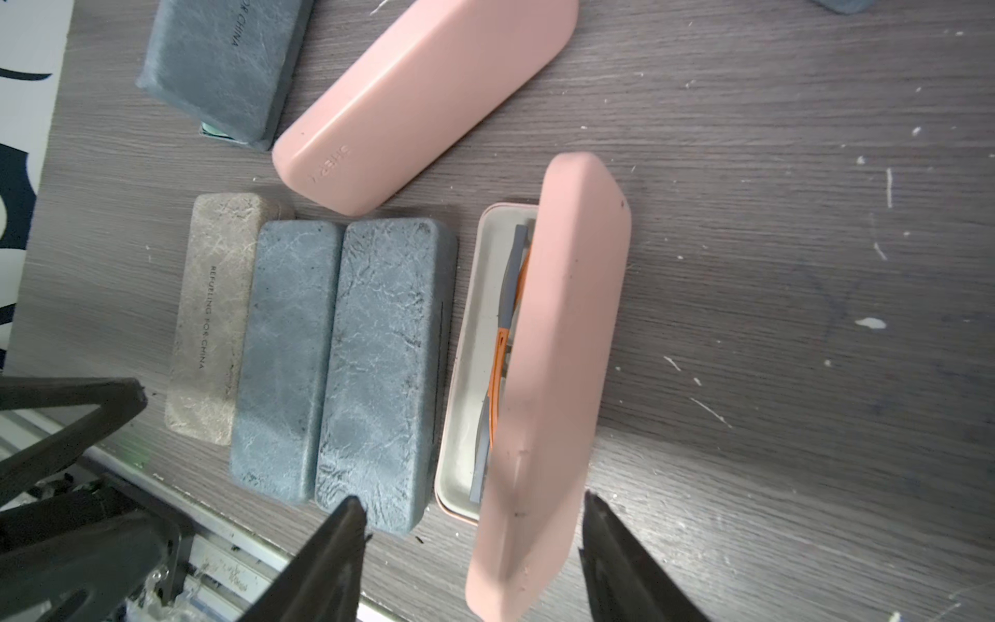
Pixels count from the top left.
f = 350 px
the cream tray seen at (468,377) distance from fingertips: 9.9 cm.
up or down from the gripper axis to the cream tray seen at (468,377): Down.
